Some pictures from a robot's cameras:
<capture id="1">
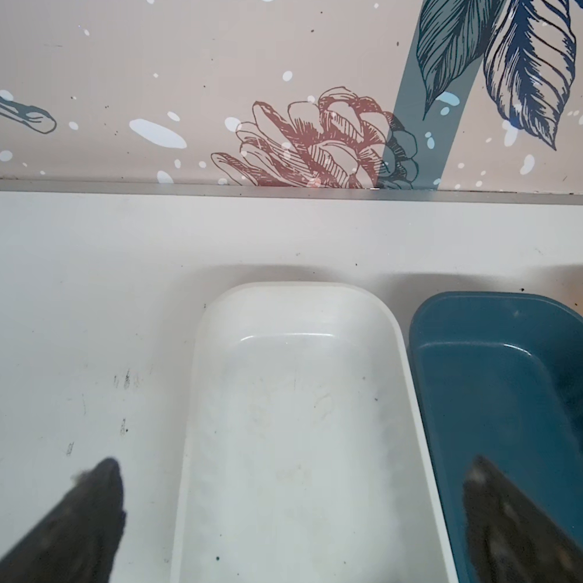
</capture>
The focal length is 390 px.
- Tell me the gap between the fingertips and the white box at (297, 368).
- About 265mm.
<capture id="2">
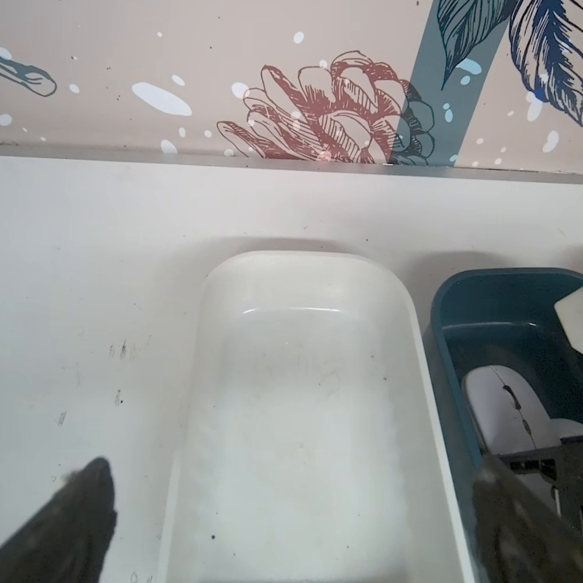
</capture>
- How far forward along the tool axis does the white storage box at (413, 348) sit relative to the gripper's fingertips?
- About 156mm.
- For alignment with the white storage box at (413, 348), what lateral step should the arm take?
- Right 86mm.
